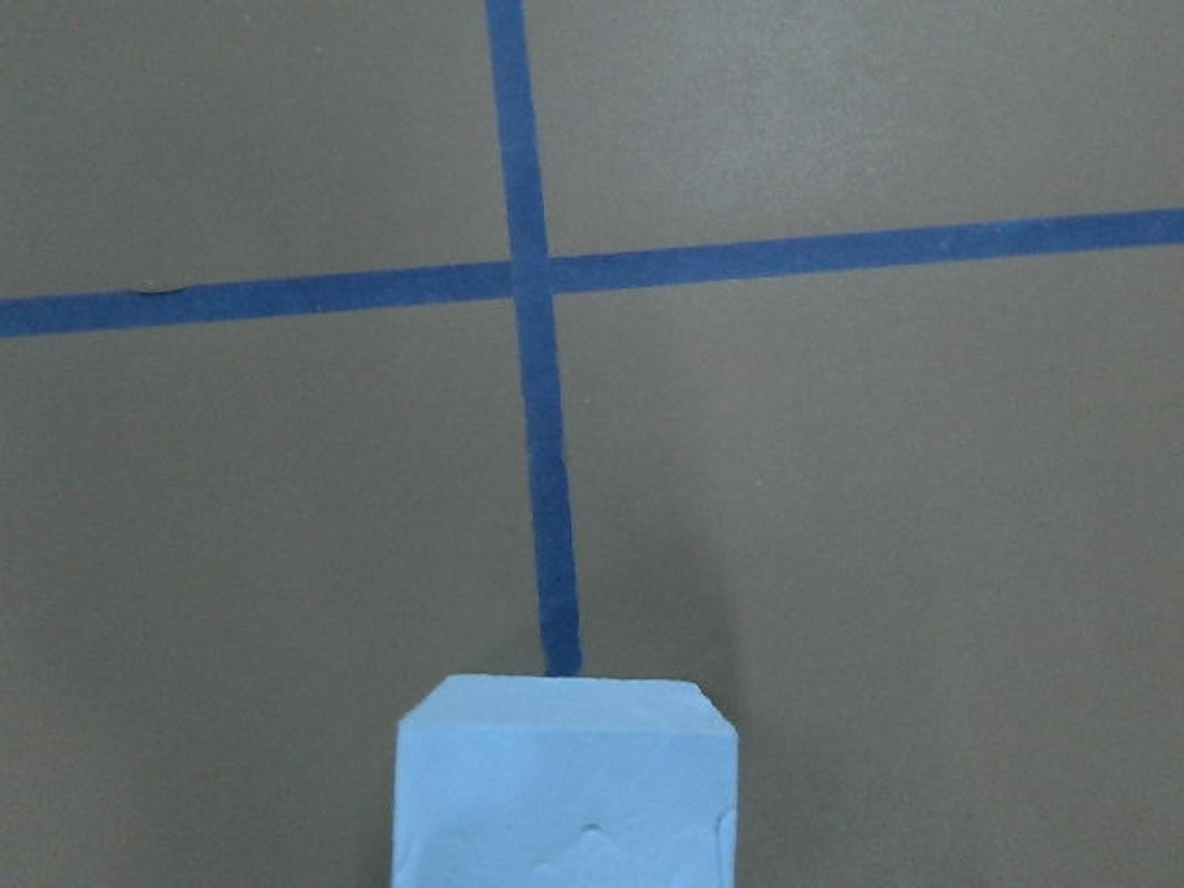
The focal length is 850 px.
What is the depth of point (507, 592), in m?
0.211
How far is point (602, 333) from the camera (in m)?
0.220
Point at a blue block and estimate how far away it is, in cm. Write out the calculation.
Pixel: (531, 781)
Endpoints: (396, 781), (735, 781)
Apparent size = 735 - 396 = 339 px
True size ≈ 5.8 cm
Distance = focal length × true size / apparent size = 850 × 5.8 / 339 = 14.5 cm
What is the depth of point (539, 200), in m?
0.224
